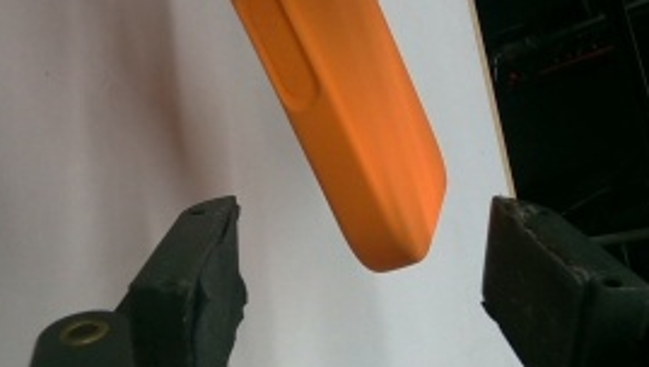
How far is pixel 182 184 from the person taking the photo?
0.168 meters

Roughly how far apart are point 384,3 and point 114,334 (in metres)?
0.316

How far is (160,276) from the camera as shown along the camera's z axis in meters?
0.069

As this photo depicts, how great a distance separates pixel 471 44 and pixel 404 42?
0.492ft

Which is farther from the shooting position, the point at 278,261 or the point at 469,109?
the point at 469,109

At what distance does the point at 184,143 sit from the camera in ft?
0.570

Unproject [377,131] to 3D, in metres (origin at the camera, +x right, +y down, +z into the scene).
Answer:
(0.011, -0.010, 0.106)

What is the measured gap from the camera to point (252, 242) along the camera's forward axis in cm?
18.7

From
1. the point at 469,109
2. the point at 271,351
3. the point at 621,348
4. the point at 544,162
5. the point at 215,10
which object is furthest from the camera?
the point at 544,162

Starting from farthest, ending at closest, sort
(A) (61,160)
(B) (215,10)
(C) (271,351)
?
(B) (215,10) > (C) (271,351) > (A) (61,160)

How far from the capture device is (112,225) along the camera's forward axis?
14.4 centimetres

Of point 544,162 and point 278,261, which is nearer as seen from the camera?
point 278,261

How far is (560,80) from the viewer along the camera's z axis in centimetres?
192.4

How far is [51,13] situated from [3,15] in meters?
0.014

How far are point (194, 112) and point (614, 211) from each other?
5.975ft

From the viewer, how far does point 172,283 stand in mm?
68

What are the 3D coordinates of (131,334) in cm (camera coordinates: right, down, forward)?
(-2.3, 1.8, 6.2)

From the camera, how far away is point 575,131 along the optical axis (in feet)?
6.077

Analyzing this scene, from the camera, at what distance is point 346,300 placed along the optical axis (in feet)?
0.731

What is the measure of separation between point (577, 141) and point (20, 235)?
1968 mm

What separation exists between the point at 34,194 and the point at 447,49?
353 mm

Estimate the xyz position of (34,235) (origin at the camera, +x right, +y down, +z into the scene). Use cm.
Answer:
(-7.1, 1.3, 12.7)

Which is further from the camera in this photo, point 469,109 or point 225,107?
point 469,109
